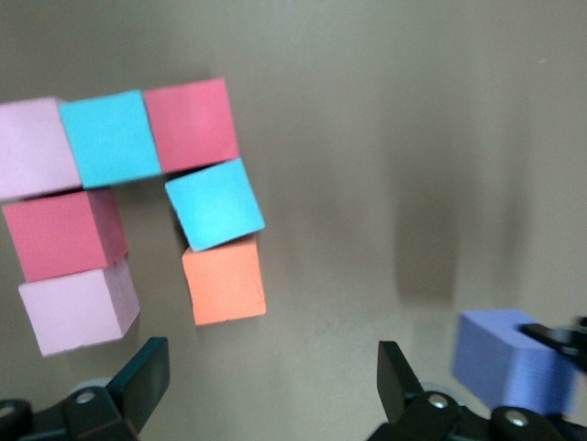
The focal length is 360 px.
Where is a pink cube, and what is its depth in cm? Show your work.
Location: (88, 308)
Edges: (73, 275), (91, 344)
Span in pixels = sqrt((91 - 73)^2 + (344 - 275)^2) = 71 px
Actual span ≈ 5.8 cm
Distance = focal length * actual span / span in pixels = 360 * 5.8 / 71 = 29.4 cm
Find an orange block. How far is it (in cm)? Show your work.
Location: (223, 275)
Edges: (218, 247), (232, 319)
Span in pixels = sqrt((232 - 218)^2 + (319 - 247)^2) = 73 px
Actual span ≈ 6.1 cm
Distance = focal length * actual span / span in pixels = 360 * 6.1 / 73 = 30.1 cm
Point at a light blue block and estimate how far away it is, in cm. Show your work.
Location: (106, 128)
Edges: (99, 97), (120, 182)
Span in pixels = sqrt((120 - 99)^2 + (182 - 97)^2) = 88 px
Actual span ≈ 6.1 cm
Distance = focal length * actual span / span in pixels = 360 * 6.1 / 88 = 25.0 cm
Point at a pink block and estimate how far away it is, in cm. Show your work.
Location: (190, 115)
Edges: (184, 84), (199, 166)
Span in pixels = sqrt((199 - 184)^2 + (166 - 84)^2) = 83 px
Actual span ≈ 6.0 cm
Distance = focal length * actual span / span in pixels = 360 * 6.0 / 83 = 26.0 cm
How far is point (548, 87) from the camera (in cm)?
35.3
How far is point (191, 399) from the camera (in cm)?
36.0
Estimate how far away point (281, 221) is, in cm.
34.2
